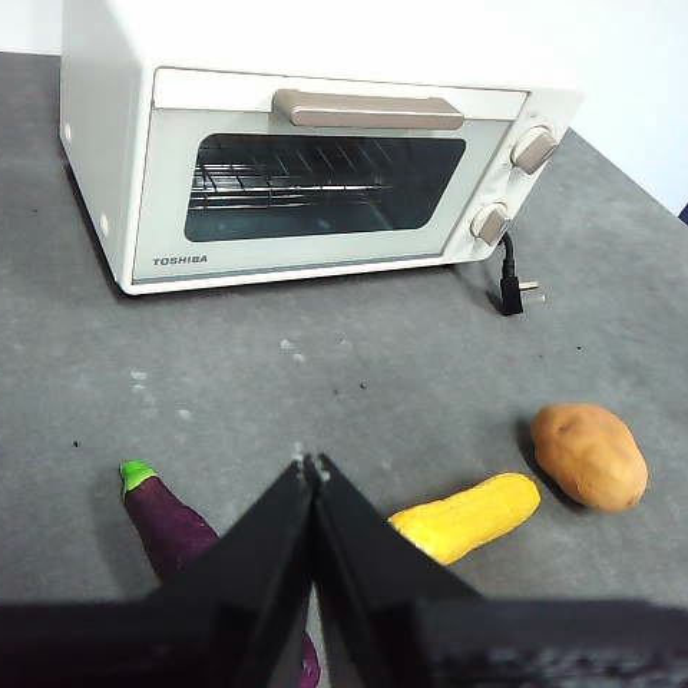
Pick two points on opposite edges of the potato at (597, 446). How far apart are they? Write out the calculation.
Physical span ≈ 6.8 cm
Edges: (559, 485), (622, 422)
Apparent span = √((622 - 559)² + (485 - 422)²) = 89 px
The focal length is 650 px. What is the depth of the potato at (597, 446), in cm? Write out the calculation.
Depth = focal length · physical span / apparent span = 650 · 6.8 / 89 = 49.7 cm
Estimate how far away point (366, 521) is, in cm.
10.0
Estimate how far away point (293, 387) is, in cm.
49.9
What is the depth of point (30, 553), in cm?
35.9
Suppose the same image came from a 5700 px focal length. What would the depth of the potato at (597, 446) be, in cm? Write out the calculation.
Depth = focal length · physical span / apparent span = 5700 · 6.8 / 89 = 435.5 cm
